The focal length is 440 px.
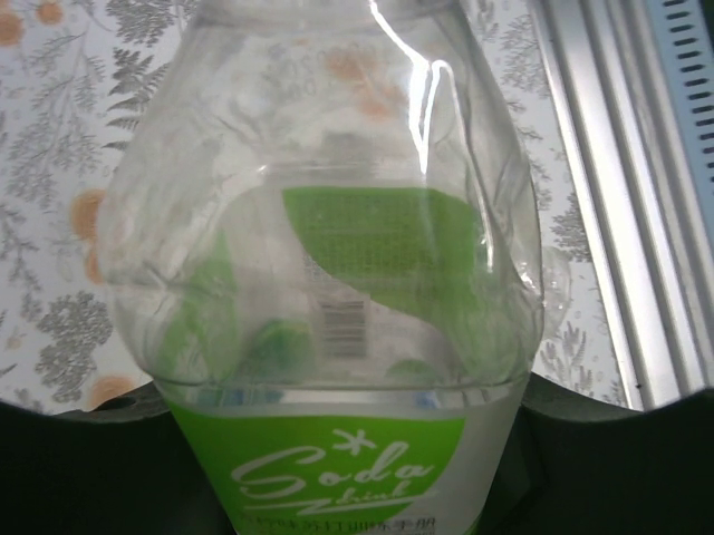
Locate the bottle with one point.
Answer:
(324, 279)

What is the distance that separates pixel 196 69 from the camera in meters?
0.339

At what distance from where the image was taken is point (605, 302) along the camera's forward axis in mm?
327

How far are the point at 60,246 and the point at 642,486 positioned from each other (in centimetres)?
40.1

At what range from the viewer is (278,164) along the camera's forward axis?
32.8 cm

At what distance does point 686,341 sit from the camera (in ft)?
1.061

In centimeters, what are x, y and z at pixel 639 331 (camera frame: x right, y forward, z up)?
(21.6, 32.5, -4.7)

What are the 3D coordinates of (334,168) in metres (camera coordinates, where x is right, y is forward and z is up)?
(-0.014, 0.328, 0.075)

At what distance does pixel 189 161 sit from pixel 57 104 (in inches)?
5.06

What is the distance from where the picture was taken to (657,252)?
32.9 centimetres

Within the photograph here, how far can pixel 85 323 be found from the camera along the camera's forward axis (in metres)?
0.337

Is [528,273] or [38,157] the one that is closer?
[528,273]

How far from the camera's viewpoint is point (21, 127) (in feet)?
1.149

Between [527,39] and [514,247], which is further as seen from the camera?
[527,39]

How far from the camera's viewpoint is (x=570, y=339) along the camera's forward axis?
0.325m

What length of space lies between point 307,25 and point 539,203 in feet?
0.744
